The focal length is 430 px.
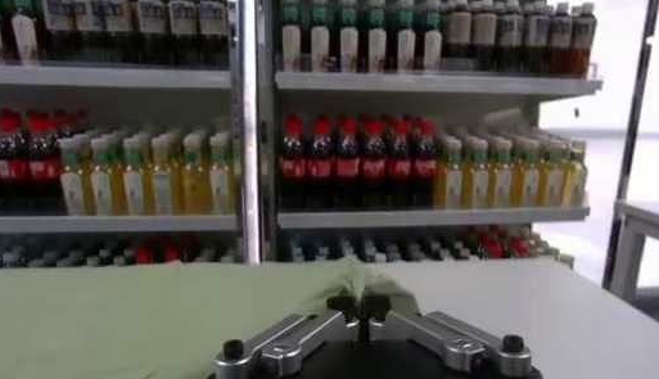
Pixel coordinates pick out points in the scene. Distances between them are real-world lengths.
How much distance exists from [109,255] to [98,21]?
0.621 m

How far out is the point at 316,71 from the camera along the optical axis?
110.9 cm

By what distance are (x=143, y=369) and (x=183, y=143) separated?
34.43 inches

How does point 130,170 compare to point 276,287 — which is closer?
point 276,287

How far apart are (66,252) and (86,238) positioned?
0.082 metres

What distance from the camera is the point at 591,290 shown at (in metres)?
0.522

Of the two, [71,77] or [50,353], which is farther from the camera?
[71,77]

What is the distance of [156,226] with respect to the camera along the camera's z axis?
109.4 centimetres

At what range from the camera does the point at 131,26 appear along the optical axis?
3.526 ft

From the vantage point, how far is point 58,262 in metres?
1.182

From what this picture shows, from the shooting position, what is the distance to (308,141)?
113.8 cm

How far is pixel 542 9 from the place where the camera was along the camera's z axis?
1129 millimetres

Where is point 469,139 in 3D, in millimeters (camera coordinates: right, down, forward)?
(387, -138, 1166)

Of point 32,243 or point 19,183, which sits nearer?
point 19,183

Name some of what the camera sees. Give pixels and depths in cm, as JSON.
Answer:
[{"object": "shirt", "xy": [100, 323], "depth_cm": 44.5}]

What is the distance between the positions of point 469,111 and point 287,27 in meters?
0.715

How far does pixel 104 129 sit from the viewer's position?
1248 millimetres

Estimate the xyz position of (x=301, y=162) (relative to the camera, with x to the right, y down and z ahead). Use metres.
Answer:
(-0.072, -0.069, 1.115)
